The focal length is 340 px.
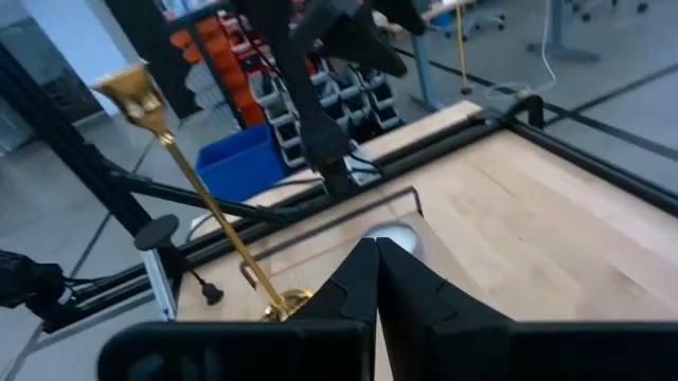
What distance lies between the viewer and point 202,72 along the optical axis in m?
2.44

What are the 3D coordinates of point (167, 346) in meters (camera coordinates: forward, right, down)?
(0.034, -0.017, 0.015)

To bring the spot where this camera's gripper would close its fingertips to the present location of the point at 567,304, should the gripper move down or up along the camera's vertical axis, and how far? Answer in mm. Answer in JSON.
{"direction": "down", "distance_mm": 111}

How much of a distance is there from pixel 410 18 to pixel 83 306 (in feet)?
2.56

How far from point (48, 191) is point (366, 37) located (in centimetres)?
532.1

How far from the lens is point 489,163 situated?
2.079 ft

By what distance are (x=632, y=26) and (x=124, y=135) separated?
5.85 meters

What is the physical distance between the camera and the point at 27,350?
6.490ft

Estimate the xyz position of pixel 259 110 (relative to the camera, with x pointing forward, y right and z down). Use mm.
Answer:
(2510, -597, -602)

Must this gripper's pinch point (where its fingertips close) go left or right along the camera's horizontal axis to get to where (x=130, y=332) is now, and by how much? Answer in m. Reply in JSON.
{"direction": "left", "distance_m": 0.032}

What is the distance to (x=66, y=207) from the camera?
11.643 ft

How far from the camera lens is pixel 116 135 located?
16.471 ft

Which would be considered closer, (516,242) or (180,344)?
(180,344)

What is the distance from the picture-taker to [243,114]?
258.3 cm

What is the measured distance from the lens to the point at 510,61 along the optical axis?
112.39 inches

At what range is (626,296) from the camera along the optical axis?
1.238 ft

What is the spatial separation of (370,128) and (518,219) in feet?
6.23

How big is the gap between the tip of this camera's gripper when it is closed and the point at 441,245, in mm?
241

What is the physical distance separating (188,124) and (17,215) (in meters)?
2.10

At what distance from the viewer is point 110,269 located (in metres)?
2.35

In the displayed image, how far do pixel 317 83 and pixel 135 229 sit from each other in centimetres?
172.0

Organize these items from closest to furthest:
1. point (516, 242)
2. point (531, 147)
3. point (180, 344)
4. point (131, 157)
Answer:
1. point (180, 344)
2. point (516, 242)
3. point (531, 147)
4. point (131, 157)

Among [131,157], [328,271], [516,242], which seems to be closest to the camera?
[328,271]

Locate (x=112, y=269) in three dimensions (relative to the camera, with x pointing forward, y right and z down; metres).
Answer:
(2.338, -1.569, 0.531)

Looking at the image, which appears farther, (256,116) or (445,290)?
(256,116)

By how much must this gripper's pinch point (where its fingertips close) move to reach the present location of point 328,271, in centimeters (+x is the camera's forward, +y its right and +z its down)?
(24.4, -2.2, 6.3)

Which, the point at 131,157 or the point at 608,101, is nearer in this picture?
the point at 608,101
